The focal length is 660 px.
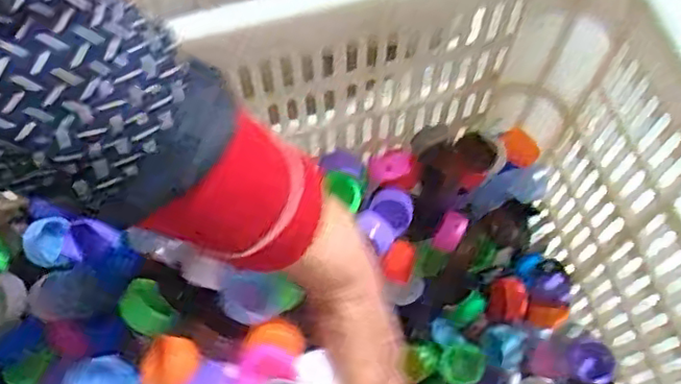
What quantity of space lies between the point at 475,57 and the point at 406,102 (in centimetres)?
5.6

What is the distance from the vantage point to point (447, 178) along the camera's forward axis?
0.511 metres

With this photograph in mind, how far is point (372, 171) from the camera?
1.672 ft

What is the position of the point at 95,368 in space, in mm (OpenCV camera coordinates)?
(-141, 102, 370)

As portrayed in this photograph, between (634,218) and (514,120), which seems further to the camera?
(514,120)

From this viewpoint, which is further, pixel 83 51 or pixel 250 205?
pixel 250 205

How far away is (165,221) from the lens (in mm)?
320

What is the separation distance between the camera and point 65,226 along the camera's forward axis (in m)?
0.430

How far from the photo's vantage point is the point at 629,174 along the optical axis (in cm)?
42.8

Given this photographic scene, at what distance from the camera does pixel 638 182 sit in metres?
0.422

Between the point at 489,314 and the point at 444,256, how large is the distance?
57 mm

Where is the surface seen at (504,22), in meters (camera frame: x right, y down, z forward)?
(0.103, -0.107, 0.421)

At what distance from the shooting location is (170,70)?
264mm

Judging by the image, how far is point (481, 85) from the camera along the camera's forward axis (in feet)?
1.576

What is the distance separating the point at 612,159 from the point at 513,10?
0.118 m

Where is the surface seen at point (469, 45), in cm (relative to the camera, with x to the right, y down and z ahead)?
(8.4, -9.6, 43.6)

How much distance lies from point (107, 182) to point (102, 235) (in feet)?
0.578

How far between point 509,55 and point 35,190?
33.1cm

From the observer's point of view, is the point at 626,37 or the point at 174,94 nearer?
the point at 174,94

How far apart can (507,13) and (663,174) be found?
5.22 inches

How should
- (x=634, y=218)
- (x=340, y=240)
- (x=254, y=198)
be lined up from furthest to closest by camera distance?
(x=634, y=218) → (x=340, y=240) → (x=254, y=198)

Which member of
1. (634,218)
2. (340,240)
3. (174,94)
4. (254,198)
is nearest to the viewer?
(174,94)

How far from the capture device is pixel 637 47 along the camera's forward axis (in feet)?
1.227
